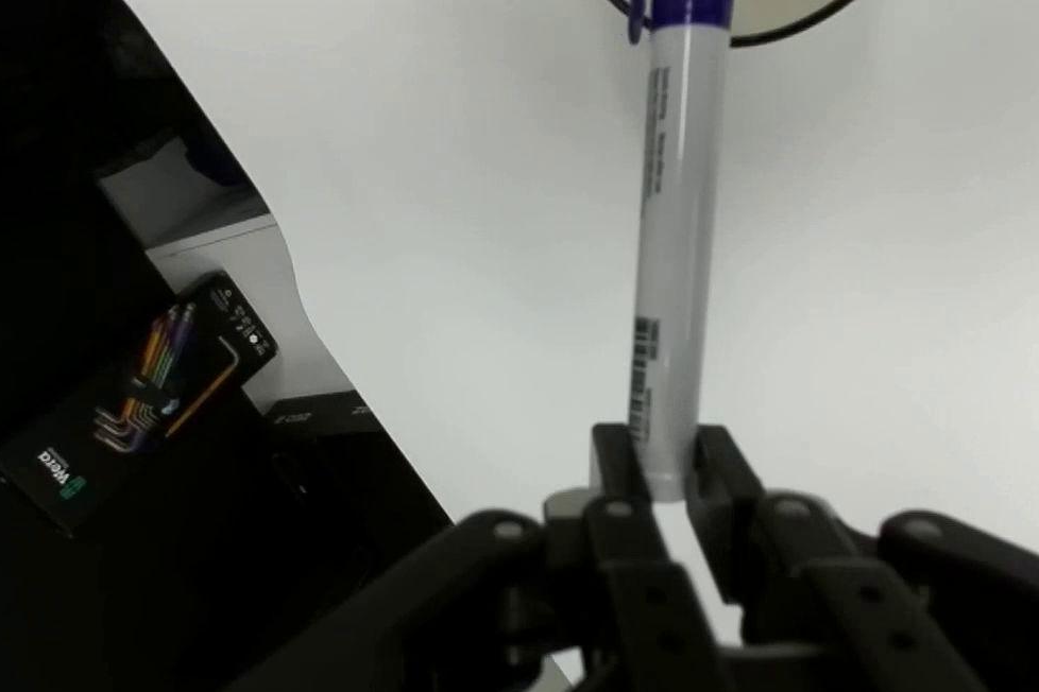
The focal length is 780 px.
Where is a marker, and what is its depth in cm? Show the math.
Position in the image: (669, 338)
Edge pixels: (640, 248), (710, 251)
Apparent span = √((710 - 640)² + (251 - 248)²) = 70 px
Physical span ≈ 1.4 cm
Distance from the camera = focal length × physical span / apparent span = 780 × 1.4 / 70 = 15.6 cm
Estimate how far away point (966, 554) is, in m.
0.113
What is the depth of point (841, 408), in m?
0.390
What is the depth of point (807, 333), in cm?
36.9
